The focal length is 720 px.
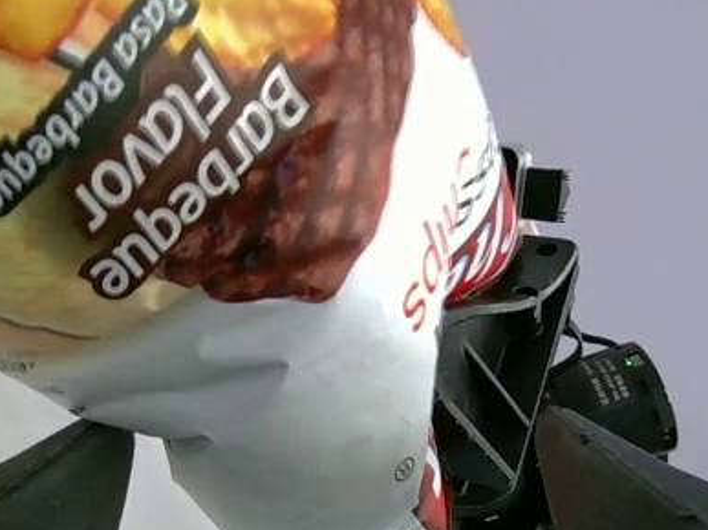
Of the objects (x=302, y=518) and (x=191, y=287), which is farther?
(x=302, y=518)

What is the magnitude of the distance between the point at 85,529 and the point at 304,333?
5.2cm

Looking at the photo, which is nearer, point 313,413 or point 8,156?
point 8,156

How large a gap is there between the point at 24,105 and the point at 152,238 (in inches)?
0.88

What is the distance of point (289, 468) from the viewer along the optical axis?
0.417 feet

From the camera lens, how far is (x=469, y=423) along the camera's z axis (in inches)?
8.39

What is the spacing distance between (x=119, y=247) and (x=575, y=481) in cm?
8.9

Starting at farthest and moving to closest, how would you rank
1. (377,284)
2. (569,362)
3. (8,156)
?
1. (569,362)
2. (377,284)
3. (8,156)

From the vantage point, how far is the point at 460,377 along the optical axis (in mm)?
219

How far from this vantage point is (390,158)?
0.112m

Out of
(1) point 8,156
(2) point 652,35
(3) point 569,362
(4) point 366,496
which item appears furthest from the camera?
(2) point 652,35

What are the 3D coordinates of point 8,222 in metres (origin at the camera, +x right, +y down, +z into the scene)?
(-0.042, -0.005, 0.086)

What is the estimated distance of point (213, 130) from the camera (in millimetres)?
93

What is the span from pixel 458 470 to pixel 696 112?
68.0cm

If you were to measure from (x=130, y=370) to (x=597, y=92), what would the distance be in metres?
0.778

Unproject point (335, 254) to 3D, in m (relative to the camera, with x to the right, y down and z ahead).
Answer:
(-0.003, -0.001, 0.106)

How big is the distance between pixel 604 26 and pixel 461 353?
0.693 m

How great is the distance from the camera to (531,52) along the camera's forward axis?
2.679 feet

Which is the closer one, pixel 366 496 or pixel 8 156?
pixel 8 156

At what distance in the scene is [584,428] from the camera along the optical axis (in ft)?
0.425

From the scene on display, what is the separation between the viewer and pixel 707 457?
714 mm

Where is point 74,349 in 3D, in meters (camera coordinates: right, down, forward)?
(-0.041, 0.012, 0.103)

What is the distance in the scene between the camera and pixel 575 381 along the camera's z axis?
33.2 cm
